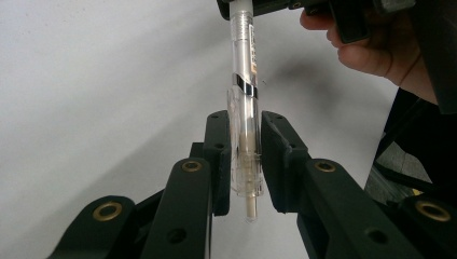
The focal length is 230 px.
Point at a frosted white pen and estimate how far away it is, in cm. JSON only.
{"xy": [246, 171], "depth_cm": 9.5}
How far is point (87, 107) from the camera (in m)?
0.131
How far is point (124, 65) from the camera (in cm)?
15.1
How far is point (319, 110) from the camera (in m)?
0.218
